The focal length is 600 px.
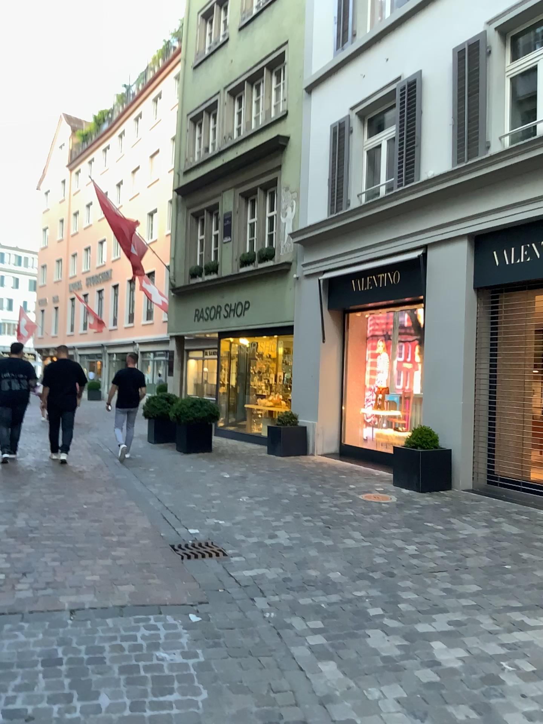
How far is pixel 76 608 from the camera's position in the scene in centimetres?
328

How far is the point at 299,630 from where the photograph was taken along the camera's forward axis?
3164 mm

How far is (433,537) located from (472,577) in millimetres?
864

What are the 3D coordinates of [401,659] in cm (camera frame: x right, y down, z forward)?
(63, 146, 289)

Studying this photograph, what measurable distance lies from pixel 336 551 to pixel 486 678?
6.22ft

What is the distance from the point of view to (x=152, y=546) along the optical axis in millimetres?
4555

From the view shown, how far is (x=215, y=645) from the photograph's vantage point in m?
2.95

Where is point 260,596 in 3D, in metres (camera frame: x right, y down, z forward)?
(-0.06, 1.47, 3.63)

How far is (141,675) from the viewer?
8.50ft

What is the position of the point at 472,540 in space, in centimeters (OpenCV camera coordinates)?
(165, 152, 490)

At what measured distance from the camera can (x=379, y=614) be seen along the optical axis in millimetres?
3418

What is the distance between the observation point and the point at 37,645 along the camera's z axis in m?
2.81

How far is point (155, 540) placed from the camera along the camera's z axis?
4.71m

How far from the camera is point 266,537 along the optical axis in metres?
4.88
